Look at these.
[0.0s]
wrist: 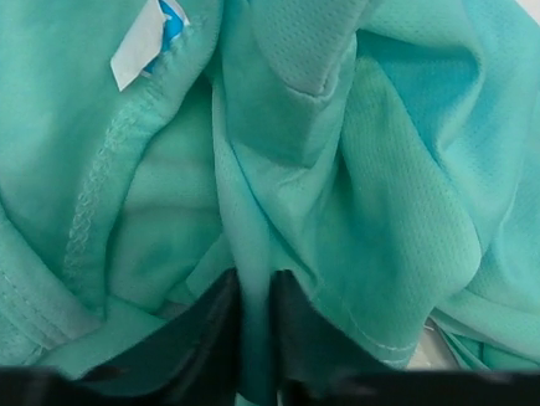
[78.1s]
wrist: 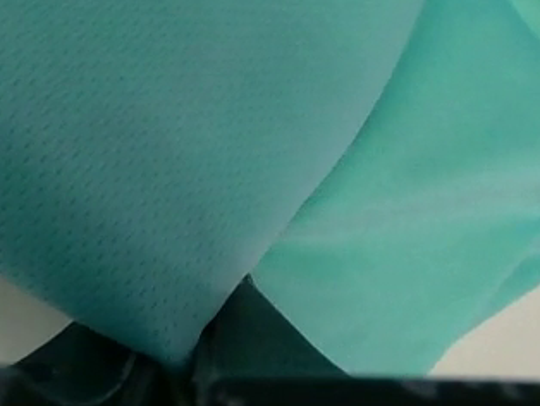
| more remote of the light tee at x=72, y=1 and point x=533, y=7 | point x=533, y=7 |
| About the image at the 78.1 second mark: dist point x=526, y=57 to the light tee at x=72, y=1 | 0.163 m |
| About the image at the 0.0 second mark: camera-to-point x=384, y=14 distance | 0.126 m |
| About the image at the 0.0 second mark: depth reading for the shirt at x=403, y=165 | 0.129 m |
